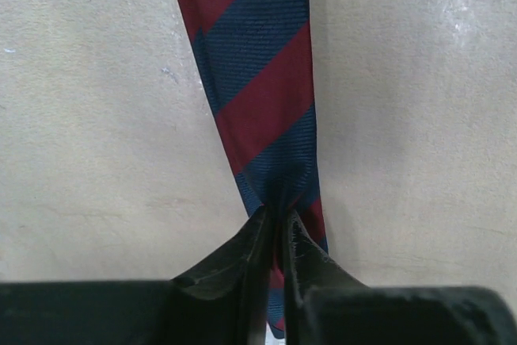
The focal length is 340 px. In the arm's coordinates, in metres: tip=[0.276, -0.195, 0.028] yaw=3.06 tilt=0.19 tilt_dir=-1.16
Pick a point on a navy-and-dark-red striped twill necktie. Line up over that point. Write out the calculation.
Navy-and-dark-red striped twill necktie: pixel (242, 0)
Going straight down, the gripper lands at: (283, 182)
Error right in the picture ≈ -0.012 m
Error up in the picture ≈ 0.083 m
Picture right, in the arm's axes = (cos(yaw), sin(yaw)) = (cos(3.06), sin(3.06)) = (-0.997, 0.082)
Picture up, in the arm's axes = (-sin(yaw), cos(yaw)) = (-0.082, -0.997)
Move = error right * picture right + error up * picture up = -0.012 * (-0.997, 0.082) + 0.083 * (-0.082, -0.997) = (0.005, -0.084) m
New position = tip + move = (0.276, -0.195) + (0.005, -0.084) = (0.281, -0.279) m
Length of the move = sqrt(0.005^2 + (-0.084)^2) = 0.084 m
Already lined up (within 0.02 m)? 0.084 >= 0.02, so no
